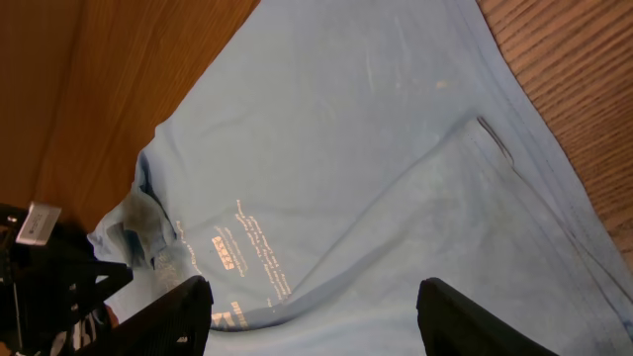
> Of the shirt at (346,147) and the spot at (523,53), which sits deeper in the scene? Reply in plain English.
I think the shirt at (346,147).
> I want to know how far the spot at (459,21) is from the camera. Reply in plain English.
0.197 m.
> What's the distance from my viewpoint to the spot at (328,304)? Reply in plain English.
Depth: 0.295 m.
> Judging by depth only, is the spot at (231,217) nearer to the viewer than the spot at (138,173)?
Yes
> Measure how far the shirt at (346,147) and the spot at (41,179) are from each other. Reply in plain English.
Roughly 0.767 m in a straight line.
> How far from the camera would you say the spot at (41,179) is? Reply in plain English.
Estimated at 0.699 m.
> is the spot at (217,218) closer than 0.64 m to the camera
Yes
